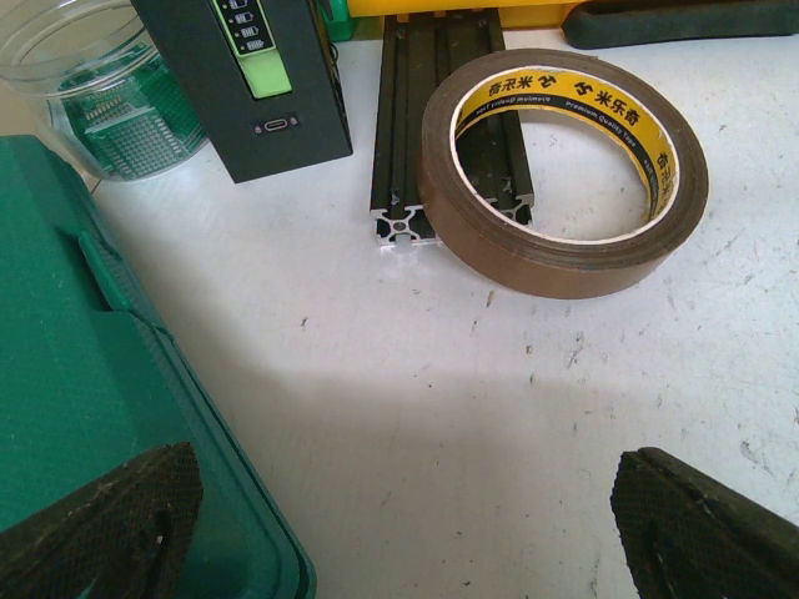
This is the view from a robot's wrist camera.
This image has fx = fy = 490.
Right now, the teal bin at (x=101, y=387) is 8.1 centimeters from the gripper tips.
Measured sideways from the fingers, the position of the tape roll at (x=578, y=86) is 6.3 centimeters to the right.
The gripper's vertical error to the tape roll, expressed in its own frame, is 6.7 centimeters up.
